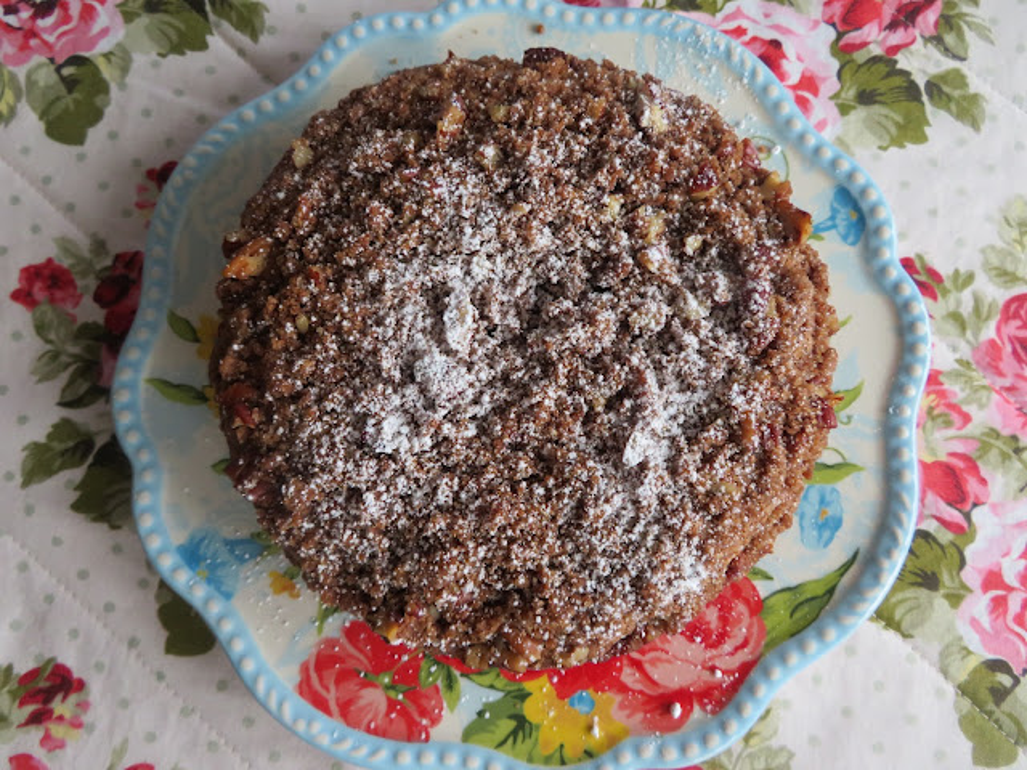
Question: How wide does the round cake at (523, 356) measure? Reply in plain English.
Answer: That'd be about 0.203 m.

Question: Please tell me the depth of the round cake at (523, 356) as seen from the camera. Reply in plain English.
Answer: 0.370 m from the camera.

